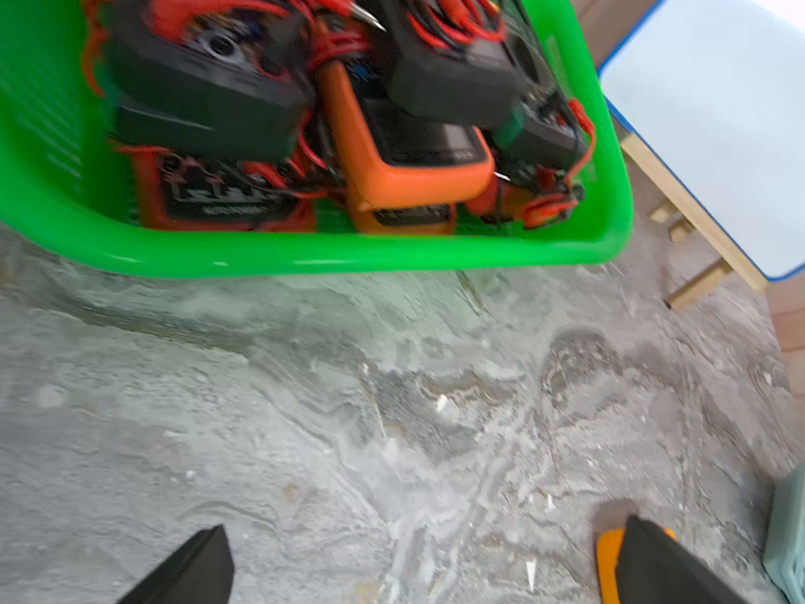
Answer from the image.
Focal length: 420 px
1. What is the projected distance from the fingertips to the green basket at (12, 116) along the approach direction?
0.095 m
2. Up or down from the gripper's aim in the wrist cam: how far to the green basket at (12, 116)?
Up by 0.078 m
3. State the lateral offset of the green basket at (12, 116) with respect to the gripper tips.
Left by 0.144 m
4. Are my fingertips within 0.08 m of the orange multimeter at (413, 162)? Reply YES or NO.
NO
